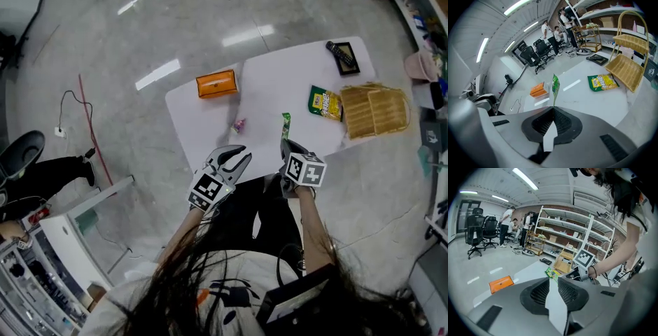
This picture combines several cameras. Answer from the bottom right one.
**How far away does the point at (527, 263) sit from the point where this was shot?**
That's 119cm.

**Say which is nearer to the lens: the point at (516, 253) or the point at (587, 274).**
Closer: the point at (587, 274)

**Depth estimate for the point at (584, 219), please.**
146cm.

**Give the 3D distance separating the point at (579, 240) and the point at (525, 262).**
I'd say 178cm.

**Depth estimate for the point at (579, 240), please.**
That's 151cm.

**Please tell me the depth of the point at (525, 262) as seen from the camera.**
Looks like 122cm.

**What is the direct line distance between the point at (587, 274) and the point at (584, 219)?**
They're about 213cm apart.

